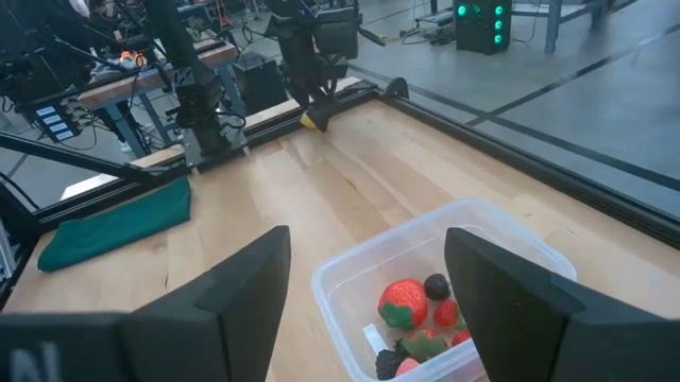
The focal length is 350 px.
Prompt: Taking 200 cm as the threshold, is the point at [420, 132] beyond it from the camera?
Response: nope

